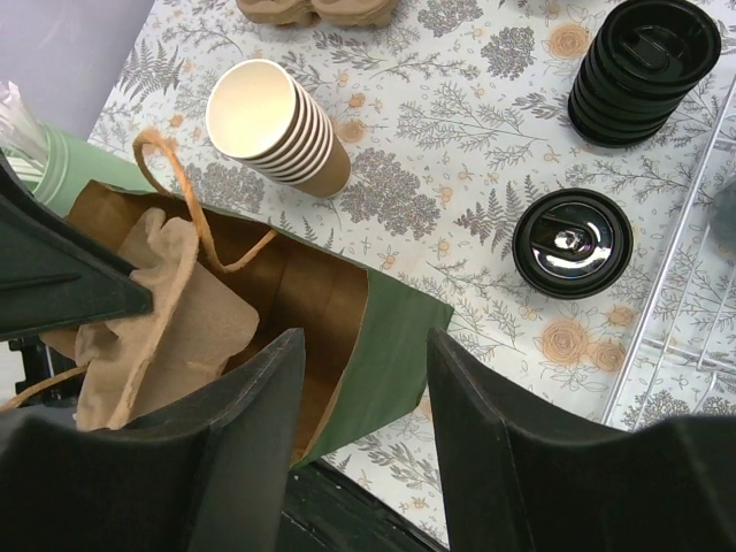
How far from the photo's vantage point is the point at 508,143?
478 mm

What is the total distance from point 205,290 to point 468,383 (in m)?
0.12

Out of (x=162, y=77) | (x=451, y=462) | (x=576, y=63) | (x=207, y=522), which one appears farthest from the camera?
(x=162, y=77)

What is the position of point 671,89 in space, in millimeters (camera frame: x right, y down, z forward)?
(234, -148, 345)

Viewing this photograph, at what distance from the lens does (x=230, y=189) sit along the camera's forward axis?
0.59 meters

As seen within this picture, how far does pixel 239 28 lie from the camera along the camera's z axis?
24.49 inches

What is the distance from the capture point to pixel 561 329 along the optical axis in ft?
1.44

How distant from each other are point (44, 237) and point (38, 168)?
1.250 ft

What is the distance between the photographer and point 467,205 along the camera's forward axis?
48.4 centimetres

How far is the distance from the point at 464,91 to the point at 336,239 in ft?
0.72

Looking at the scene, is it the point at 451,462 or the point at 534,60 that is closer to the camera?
the point at 451,462

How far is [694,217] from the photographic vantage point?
0.41m

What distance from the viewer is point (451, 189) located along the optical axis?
0.49m

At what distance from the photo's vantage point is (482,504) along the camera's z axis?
0.254 feet

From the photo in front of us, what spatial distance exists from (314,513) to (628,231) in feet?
1.38

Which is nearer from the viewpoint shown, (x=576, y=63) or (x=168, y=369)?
(x=168, y=369)

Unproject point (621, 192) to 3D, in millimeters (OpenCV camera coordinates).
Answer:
(246, -86, 436)

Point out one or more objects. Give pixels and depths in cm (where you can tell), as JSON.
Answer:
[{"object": "twisted paper handle", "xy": [192, 200]}, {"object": "pale green holder", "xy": [63, 173], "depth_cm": 49.8}]
